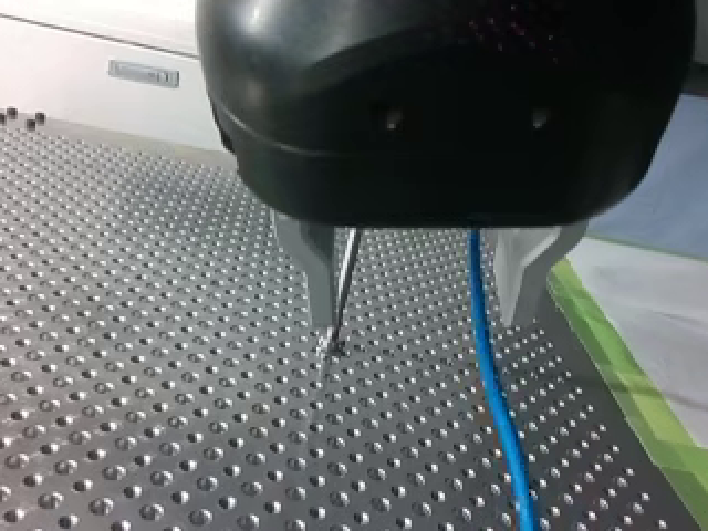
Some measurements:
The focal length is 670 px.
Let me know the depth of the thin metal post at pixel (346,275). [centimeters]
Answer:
41.3
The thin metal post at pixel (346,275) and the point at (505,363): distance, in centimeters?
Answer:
13.6
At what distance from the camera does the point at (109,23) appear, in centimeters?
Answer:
116.9
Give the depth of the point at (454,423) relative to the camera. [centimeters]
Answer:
38.5
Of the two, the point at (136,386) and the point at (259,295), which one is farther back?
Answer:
point at (259,295)
